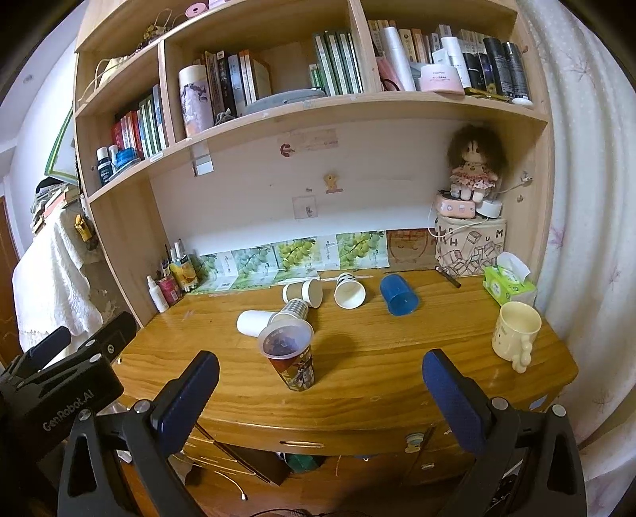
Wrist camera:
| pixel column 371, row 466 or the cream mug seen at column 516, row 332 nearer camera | cream mug seen at column 516, row 332 |
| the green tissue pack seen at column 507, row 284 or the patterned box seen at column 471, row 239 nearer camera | green tissue pack |
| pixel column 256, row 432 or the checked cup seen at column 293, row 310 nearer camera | pixel column 256, row 432 |
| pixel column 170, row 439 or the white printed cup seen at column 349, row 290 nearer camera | pixel column 170, row 439 |
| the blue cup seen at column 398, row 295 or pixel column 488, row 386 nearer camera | pixel column 488, row 386 |
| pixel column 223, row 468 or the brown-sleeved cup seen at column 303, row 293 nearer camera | brown-sleeved cup seen at column 303, row 293 |
